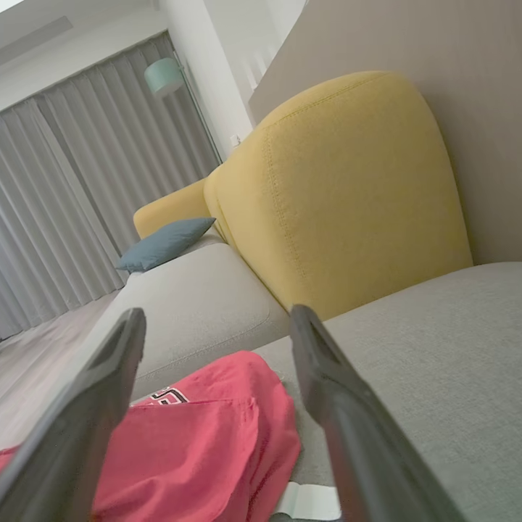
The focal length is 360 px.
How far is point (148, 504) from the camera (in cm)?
23.1
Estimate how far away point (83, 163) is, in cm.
360.0
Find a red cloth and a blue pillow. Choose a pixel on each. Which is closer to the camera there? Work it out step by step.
Red cloth: at (201, 452), depth ≈ 25.7 cm
Blue pillow: at (178, 234), depth ≈ 182.7 cm
Depths: 25.7 < 182.7
Closer: red cloth
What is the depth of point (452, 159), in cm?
57.3
